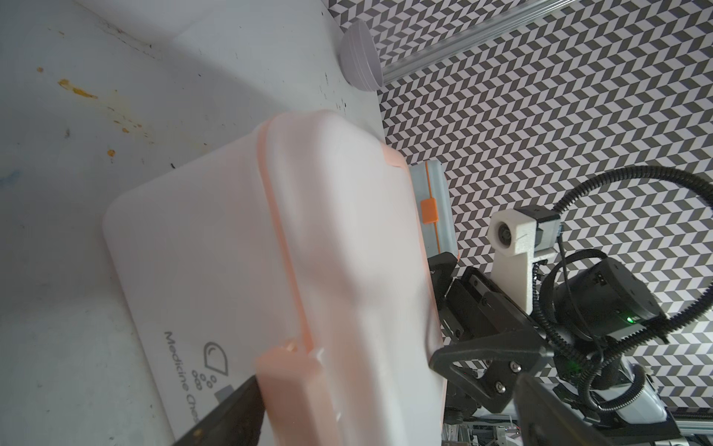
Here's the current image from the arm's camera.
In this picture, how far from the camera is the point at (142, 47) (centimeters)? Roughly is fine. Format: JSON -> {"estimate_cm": 18}
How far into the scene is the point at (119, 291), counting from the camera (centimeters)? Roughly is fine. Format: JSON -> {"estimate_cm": 15}
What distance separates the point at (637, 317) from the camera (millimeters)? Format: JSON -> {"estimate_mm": 208}
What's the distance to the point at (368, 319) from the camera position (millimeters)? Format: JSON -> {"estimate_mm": 107}
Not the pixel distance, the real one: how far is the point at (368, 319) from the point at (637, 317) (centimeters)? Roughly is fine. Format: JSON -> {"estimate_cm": 25}
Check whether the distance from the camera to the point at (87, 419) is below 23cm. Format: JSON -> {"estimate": true}
